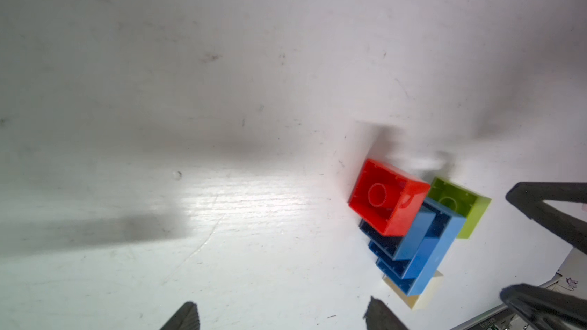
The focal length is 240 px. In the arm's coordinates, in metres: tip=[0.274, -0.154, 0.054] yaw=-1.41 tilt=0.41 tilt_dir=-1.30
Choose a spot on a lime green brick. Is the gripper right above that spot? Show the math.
Lime green brick: at (452, 195)
Going straight down, the gripper lands at: (253, 244)
Error right in the image ≈ 0.145 m
Error up in the image ≈ 0.005 m
Image right, in the arm's axes = (cos(yaw), sin(yaw)) = (cos(-1.41), sin(-1.41)) = (0.160, -0.987)
Image up, in the arm's axes = (-sin(yaw), cos(yaw)) = (0.987, 0.160)
Move = error right × image right + error up × image up = 0.145 × (0.160, -0.987) + 0.005 × (0.987, 0.160) = (0.028, -0.142) m
Goal = tip + move = (0.274, -0.154) + (0.028, -0.142) = (0.302, -0.296) m
Distance to move = √(0.028² + (-0.142)²) = 0.145 m
Lined up (within 0.02 m)? 0.145 ≥ 0.02, so no
